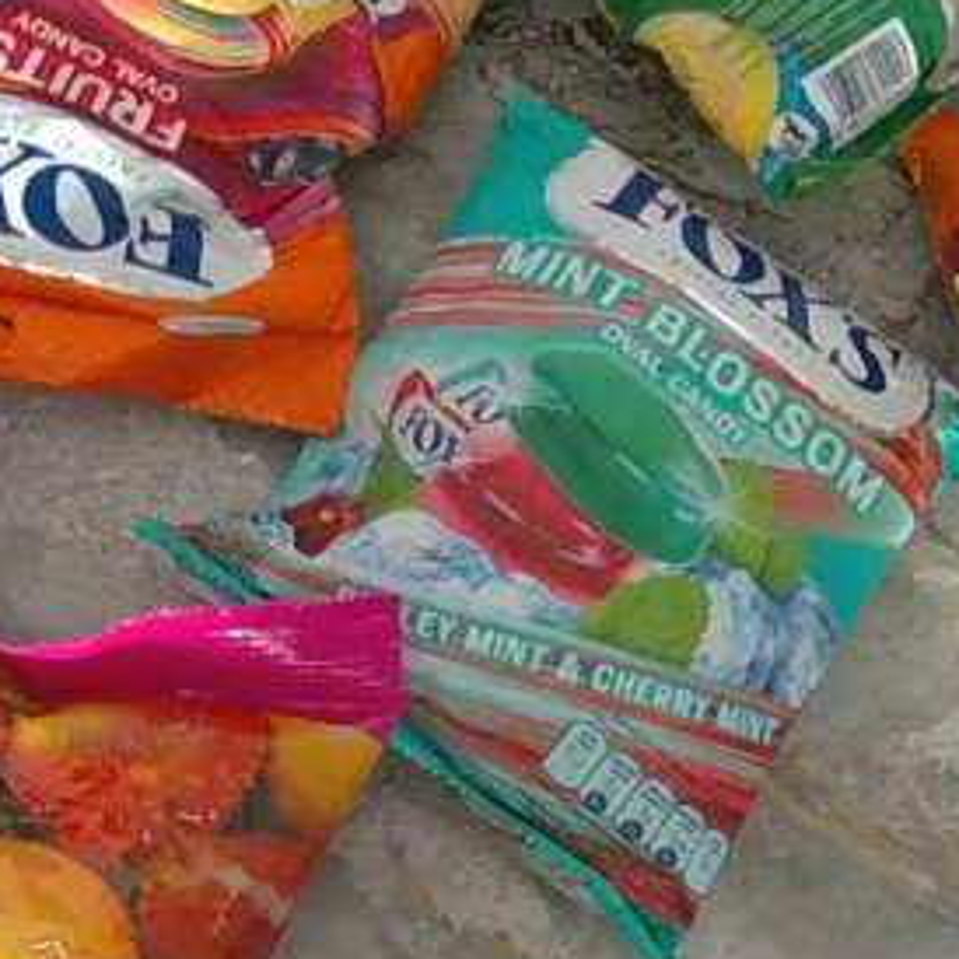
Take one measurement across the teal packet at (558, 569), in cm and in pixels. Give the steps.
Physical size ~ 13.0 cm
Endpoints: (406, 750), (801, 282)
Size in the image = sqrt((801 - 406)**2 + (750 - 282)**2) = 612 px
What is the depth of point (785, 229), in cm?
34.0
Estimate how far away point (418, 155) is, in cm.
33.3
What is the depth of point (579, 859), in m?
0.252
